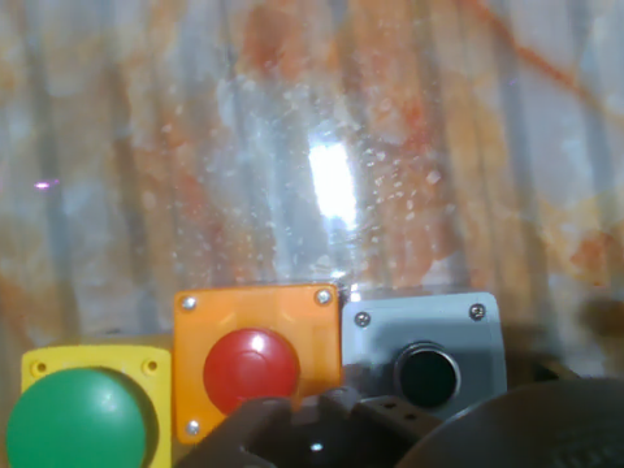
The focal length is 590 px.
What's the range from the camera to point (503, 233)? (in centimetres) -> approximately 33.6 centimetres
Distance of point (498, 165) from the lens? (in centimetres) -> approximately 33.7 centimetres
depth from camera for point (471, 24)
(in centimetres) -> approximately 34.0 centimetres
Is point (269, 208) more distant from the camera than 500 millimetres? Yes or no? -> no
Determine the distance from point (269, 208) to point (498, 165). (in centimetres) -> approximately 13.6 centimetres
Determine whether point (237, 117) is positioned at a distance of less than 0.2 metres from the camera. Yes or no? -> no
